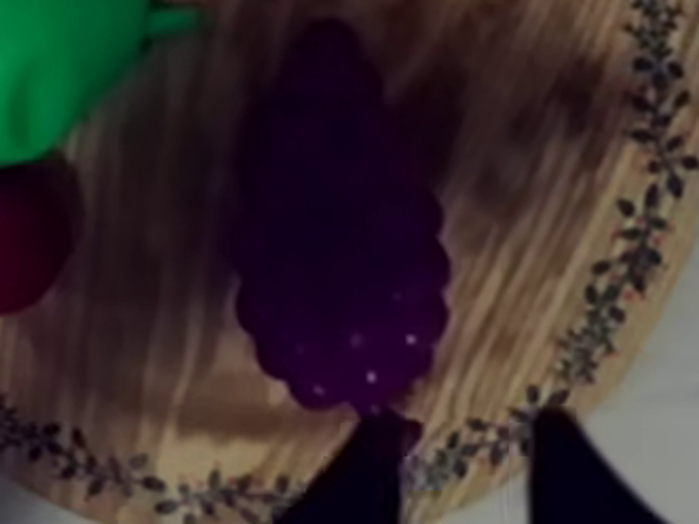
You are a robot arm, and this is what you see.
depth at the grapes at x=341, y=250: 0.223 m.
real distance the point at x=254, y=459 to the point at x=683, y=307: 0.165 m.
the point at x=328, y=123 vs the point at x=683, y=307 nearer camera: The point at x=328, y=123.
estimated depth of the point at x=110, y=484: 0.277 m.
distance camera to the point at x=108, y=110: 0.249 m.
